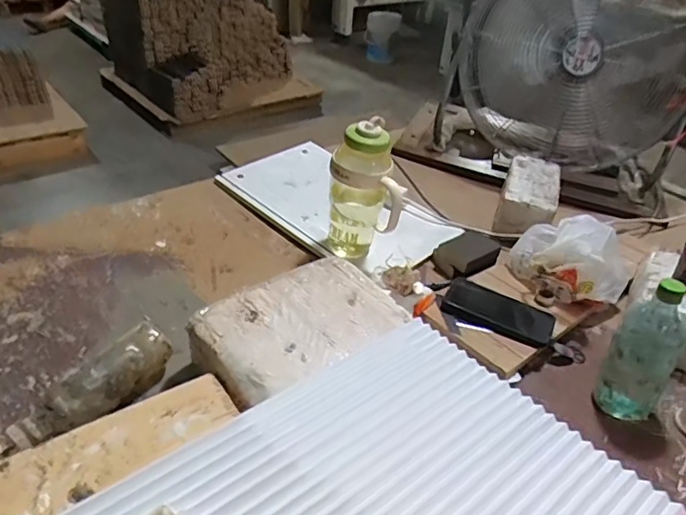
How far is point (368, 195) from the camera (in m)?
0.895
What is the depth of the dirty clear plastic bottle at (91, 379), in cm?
69.8
